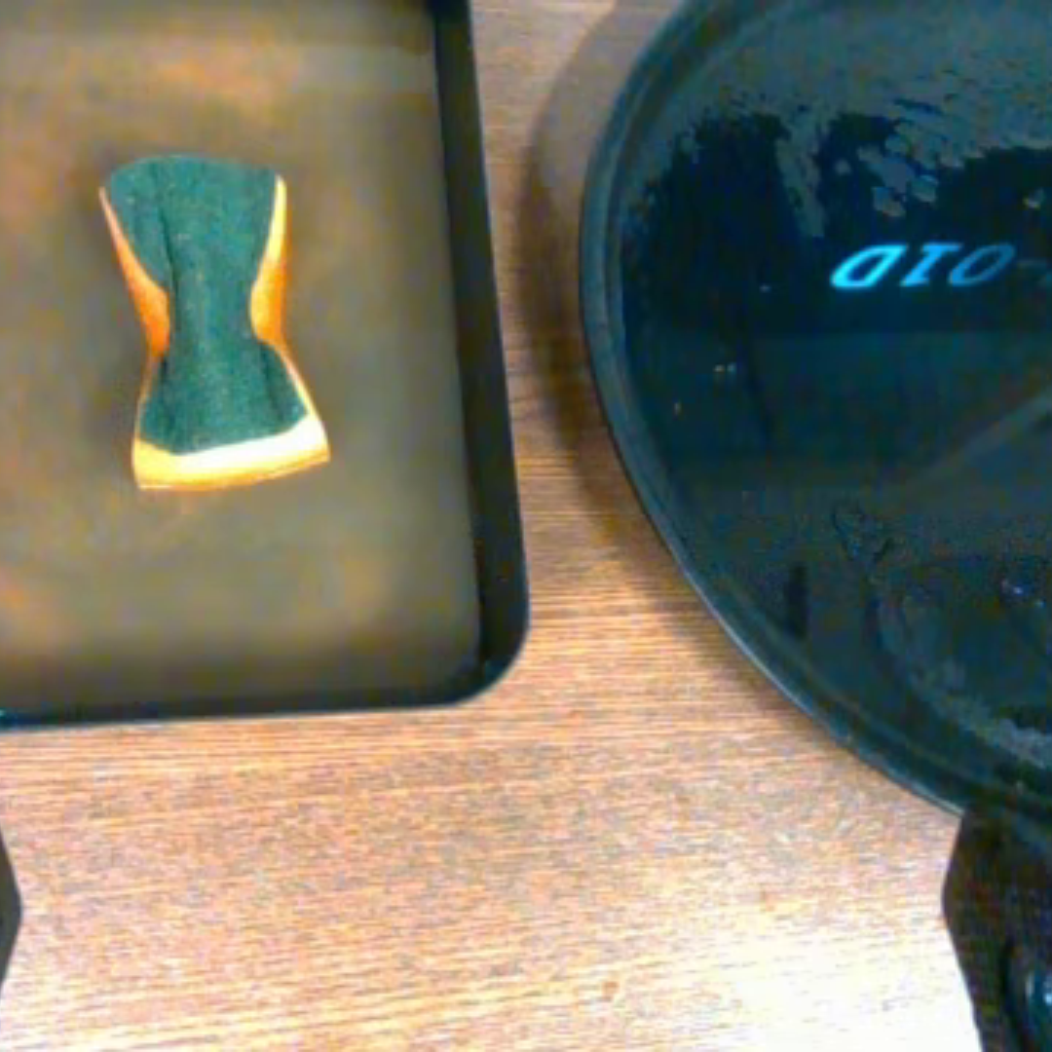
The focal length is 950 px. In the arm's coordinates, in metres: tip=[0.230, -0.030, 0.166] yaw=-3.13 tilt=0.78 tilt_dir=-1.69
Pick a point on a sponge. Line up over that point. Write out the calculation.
Sponge: pixel (229, 425)
Going straight down, the gripper lands at: (402, 846)
Error right in the picture ≈ -0.055 m
Error up in the picture ≈ 0.114 m
Picture right, in the arm's axes = (cos(yaw), sin(yaw)) = (cos(-3.13), sin(-3.13)) = (-1.000, -0.012)
Picture up, in the arm's axes = (-sin(yaw), cos(yaw)) = (0.012, -1.000)
Move = error right · picture right + error up · picture up = -0.055 · (-1.000, -0.012) + 0.114 · (0.012, -1.000) = (0.056, -0.113) m
Goal = tip + move = (0.230, -0.030) + (0.056, -0.113) = (0.286, -0.143) m
Distance to move = √(0.056² + (-0.113)²) = 0.126 m
Already lined up (within 0.02 m)? 0.126 ≥ 0.02, so no
